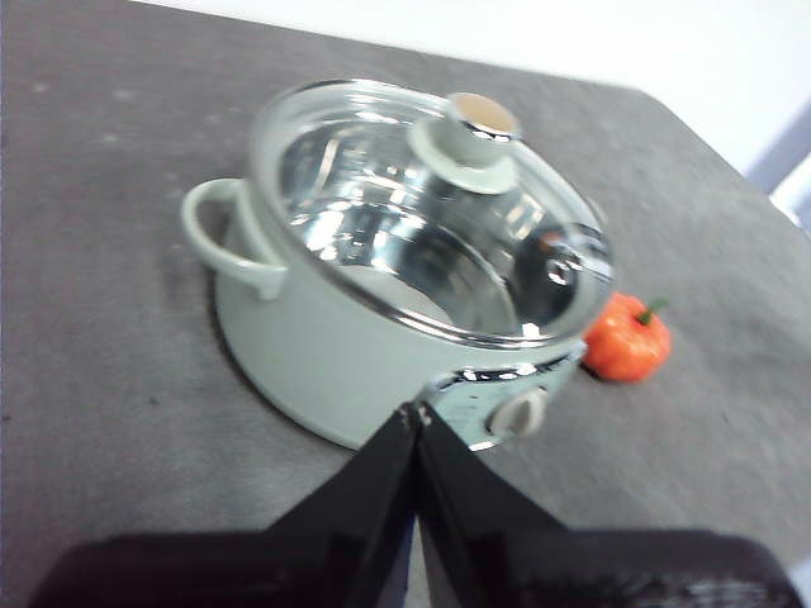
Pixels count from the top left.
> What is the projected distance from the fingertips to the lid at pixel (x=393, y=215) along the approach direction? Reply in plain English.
Moving straight along its axis, the tool tip reaches the level of the lid at pixel (x=393, y=215) after 34.7 cm.
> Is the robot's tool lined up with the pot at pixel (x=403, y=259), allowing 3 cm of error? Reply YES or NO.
NO
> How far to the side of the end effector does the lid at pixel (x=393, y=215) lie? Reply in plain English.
To line the gripper up with the lid at pixel (x=393, y=215), it needs to move 1.7 cm left.
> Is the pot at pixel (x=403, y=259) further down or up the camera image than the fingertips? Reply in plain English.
The pot at pixel (x=403, y=259) is further up in the camera image.
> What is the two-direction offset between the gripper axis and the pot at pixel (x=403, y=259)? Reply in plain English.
To center the pot at pixel (x=403, y=259) on the tool axis, the gripper moves 0.9 cm left and 6.2 cm down.
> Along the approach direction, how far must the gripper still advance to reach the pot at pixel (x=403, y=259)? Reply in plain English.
The forward distance from the fingertips along the tool axis to the pot at pixel (x=403, y=259) is 35.5 cm.
